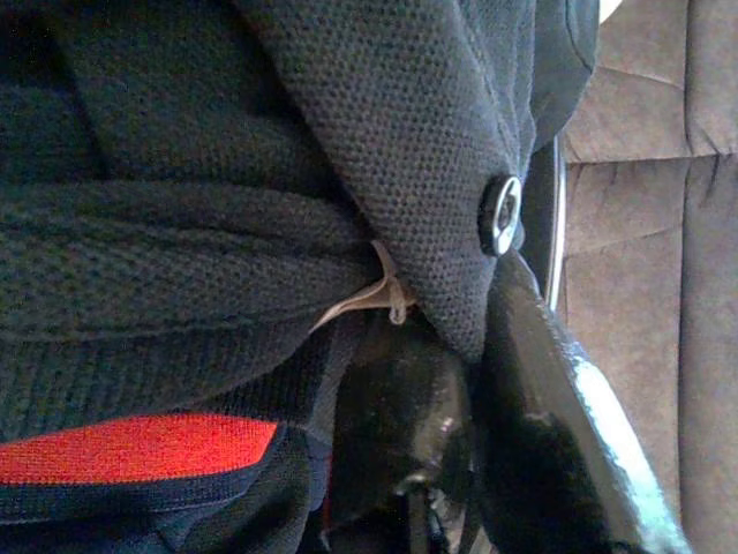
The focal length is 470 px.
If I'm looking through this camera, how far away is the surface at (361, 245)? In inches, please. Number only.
2.5
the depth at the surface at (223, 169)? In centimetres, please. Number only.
5.7
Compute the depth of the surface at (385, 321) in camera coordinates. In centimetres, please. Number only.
6.5
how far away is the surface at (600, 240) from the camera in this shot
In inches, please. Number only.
30.4
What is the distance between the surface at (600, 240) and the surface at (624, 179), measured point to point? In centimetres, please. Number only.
10.8
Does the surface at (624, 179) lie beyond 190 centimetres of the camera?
no
